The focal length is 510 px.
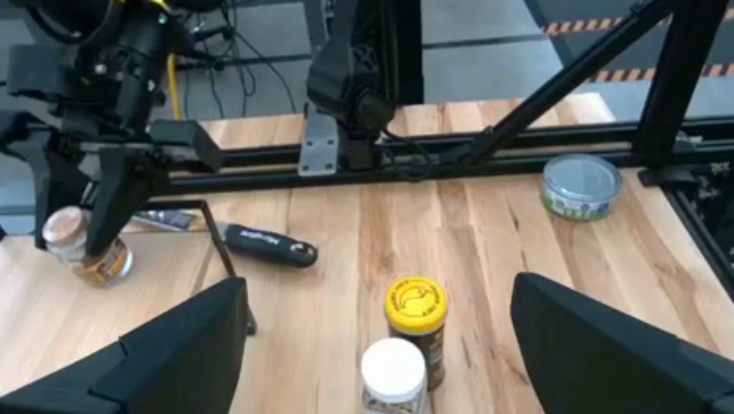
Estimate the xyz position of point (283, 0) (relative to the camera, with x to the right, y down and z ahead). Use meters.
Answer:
(-0.343, -0.839, 2.071)

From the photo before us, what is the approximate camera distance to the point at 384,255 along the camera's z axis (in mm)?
592

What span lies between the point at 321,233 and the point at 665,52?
0.442 metres

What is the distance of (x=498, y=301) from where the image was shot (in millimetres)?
533

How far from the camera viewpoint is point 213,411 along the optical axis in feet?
0.275

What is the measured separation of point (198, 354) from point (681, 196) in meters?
0.687

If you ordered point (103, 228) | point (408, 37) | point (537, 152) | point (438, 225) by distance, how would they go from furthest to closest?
point (408, 37)
point (537, 152)
point (438, 225)
point (103, 228)

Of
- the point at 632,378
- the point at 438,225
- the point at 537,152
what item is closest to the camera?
the point at 632,378

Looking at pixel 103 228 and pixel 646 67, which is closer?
pixel 103 228

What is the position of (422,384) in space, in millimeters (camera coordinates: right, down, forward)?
(38, 124, 358)

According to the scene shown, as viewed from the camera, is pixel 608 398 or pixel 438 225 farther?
pixel 438 225

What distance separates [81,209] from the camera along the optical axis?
14.16 inches

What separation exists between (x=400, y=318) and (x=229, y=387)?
31.2 centimetres

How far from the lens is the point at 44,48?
1.069 feet

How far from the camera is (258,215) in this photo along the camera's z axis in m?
0.661

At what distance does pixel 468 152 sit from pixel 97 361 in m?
0.641

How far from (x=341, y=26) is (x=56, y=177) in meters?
0.337

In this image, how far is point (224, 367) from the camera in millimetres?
88

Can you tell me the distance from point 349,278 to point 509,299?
17.0cm

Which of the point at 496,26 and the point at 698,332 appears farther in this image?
the point at 496,26

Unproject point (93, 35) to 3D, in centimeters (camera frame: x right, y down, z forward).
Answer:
(-19.5, -12.2, 35.4)

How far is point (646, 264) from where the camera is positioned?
0.558 m

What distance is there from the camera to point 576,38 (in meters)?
2.529
